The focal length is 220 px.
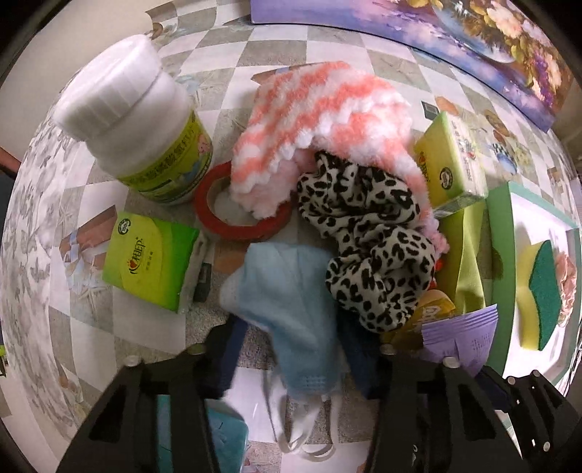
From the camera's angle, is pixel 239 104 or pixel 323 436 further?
pixel 239 104

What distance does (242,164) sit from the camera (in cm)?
11.3

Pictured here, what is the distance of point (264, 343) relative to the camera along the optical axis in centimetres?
12.4

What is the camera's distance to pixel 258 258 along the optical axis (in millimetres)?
98

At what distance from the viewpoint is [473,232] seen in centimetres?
13.3

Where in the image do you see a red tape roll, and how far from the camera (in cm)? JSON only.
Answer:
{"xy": [215, 221], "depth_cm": 12.1}

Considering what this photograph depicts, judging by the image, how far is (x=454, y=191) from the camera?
80mm

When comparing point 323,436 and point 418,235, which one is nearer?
point 418,235

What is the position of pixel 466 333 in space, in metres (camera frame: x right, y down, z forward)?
(0.089, 0.042, 0.080)

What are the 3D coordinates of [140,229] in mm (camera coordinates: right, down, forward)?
(-87, -12, 109)

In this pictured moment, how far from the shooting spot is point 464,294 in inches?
4.06

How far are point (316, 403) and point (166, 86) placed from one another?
0.189 meters

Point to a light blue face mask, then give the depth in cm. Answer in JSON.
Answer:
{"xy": [295, 306], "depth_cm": 9.7}

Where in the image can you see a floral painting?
(473,44)

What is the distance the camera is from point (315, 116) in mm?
86

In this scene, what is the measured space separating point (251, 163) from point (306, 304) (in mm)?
78

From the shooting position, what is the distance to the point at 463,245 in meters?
0.103

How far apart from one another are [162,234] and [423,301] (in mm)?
142

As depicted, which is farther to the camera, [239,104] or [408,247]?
[239,104]

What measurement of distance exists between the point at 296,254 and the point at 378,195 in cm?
4.7

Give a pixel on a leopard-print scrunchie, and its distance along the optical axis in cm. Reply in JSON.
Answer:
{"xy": [367, 240], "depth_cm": 9.7}

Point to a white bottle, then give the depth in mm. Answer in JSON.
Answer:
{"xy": [146, 127], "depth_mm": 66}
